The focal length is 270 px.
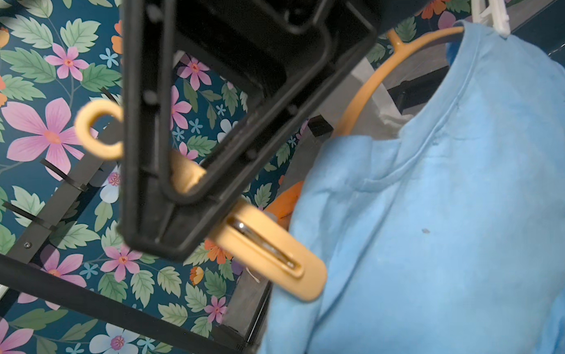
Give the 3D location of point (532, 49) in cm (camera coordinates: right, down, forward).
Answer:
(14.9, -7.0, 17.3)

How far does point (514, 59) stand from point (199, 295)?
64.7 cm

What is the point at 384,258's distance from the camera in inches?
3.98

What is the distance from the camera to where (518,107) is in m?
0.142

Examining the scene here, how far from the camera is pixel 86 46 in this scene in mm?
537

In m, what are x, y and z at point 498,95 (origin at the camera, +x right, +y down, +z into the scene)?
(0.106, -0.037, 0.140)

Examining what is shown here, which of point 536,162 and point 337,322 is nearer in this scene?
point 337,322

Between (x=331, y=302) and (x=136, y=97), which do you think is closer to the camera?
(x=136, y=97)

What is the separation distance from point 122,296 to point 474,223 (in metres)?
0.608

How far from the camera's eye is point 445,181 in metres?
0.116

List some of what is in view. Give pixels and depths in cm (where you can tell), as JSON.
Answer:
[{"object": "white clothespin", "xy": [500, 11]}, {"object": "cream-yellow clothespin", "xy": [266, 253], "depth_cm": 8.2}, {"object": "tan hanger", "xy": [389, 69]}]

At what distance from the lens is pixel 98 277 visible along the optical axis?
1.651 ft

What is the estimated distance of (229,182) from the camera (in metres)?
0.078

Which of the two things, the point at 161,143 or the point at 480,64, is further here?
the point at 480,64

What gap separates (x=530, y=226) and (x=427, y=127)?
0.062m

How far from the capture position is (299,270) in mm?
79

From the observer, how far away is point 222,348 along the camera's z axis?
14.19 inches

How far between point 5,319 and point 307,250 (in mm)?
595
